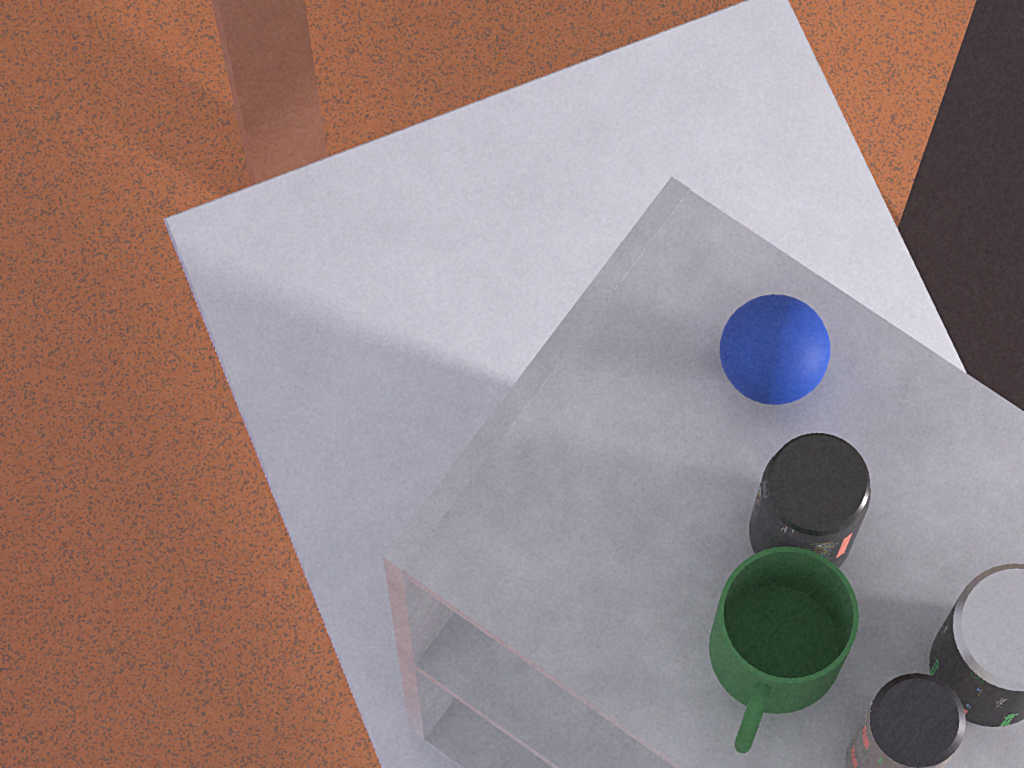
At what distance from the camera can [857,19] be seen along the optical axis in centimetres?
345.8

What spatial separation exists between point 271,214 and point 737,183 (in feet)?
1.26

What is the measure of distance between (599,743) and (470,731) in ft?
0.93

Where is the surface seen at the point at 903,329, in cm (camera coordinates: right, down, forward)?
(31.8, -4.4, 245.0)

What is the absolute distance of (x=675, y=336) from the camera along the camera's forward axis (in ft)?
6.15

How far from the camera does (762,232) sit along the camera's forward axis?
2.48 meters

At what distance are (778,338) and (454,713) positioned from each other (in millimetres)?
634

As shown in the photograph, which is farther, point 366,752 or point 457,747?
point 366,752

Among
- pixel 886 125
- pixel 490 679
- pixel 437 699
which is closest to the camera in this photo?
pixel 490 679

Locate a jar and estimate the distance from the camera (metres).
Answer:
[812,497], 1.723 metres

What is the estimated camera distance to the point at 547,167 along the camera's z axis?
8.178ft

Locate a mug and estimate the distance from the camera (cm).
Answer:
[781, 633], 181.3 cm

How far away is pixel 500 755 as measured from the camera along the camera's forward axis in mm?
2324

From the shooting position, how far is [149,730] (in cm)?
320.2

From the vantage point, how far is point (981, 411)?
1861 millimetres

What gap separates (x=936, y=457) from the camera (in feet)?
6.08

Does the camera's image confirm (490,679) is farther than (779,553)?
Yes

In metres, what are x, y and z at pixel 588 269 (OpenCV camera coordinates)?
(0.062, -0.093, 2.465)

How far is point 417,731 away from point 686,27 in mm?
644
